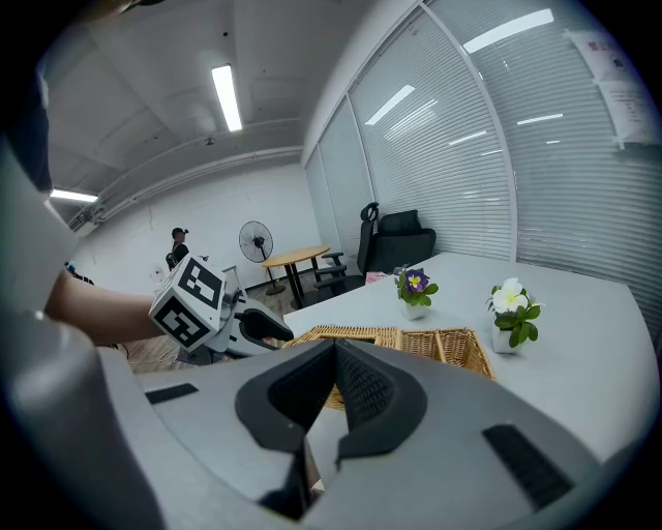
The z-distance from the camera to point <469, 247> is 0.73 m.
Point <259, 234> sits 2.84 m from the camera.
Straight-line distance, point <336, 138> to point <469, 247>: 1.87 m.
Ranking point <375, 310> and point <243, 190> by depth, the farther comes out as point <243, 190>.
Depth comparison of point <319, 138> and point <336, 138>: the farther is point <319, 138>.
From point <259, 234> to point <375, 310> it is 2.92 m.
